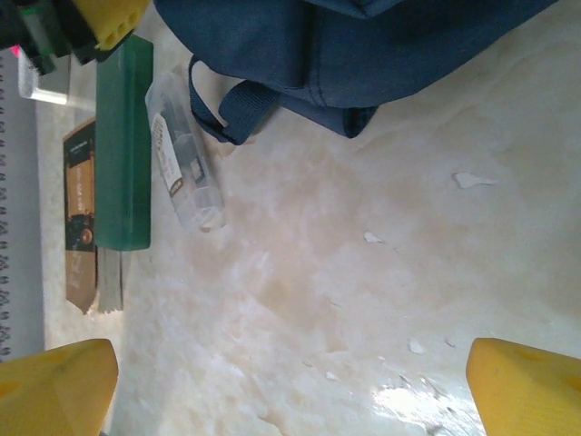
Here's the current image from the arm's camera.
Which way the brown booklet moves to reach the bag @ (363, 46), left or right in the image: right.
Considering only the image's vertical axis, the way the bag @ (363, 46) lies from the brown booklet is up.
